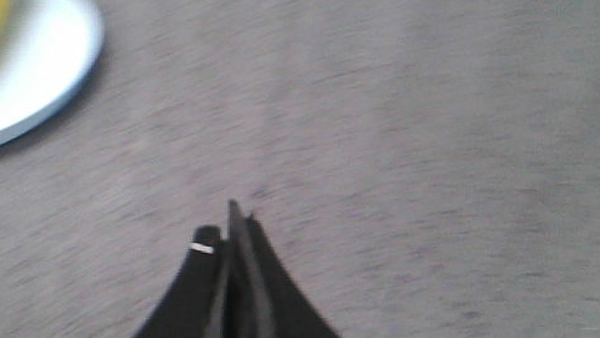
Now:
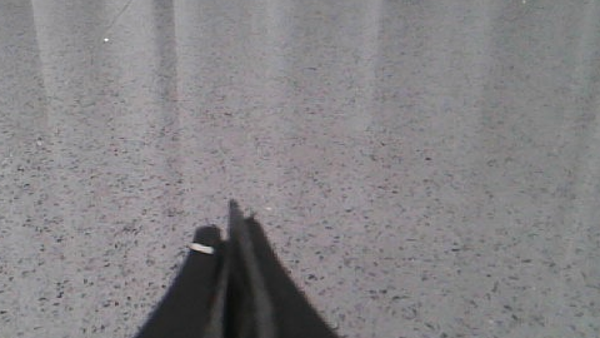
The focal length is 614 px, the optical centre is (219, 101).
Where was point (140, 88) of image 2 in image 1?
[281, 19]
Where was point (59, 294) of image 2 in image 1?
hidden
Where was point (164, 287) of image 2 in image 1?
[278, 258]
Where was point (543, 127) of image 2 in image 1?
out of view
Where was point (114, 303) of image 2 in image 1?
hidden
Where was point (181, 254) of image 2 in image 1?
[295, 229]
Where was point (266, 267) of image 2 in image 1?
on the gripper
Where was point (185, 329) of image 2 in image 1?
on the gripper
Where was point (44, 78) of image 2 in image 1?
out of view
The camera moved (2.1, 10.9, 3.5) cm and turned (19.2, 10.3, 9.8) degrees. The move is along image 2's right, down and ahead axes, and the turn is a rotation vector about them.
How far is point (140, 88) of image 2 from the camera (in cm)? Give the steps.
Match in image 1: (281, 19)
Lens distortion: small
Without the rotation = (281, 19) rotated by (-19.2, -10.3, -9.8) degrees = (173, 227)
Disparity in y = 227 − 88 = 139 px
Pixels from centre = 227 − 101 = 126 px
Depth = (focal length × move down − pixels from centre × move ahead) / disparity = (614 × 10.9 − 126 × 3.5) / 139 = (6692.6 − 441) / 139 = 6251.6 / 139 = 45.0 cm
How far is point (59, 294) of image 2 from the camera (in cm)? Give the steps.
Match in image 1: hidden, so can't triangulate
Depth ≈ 24.4 cm
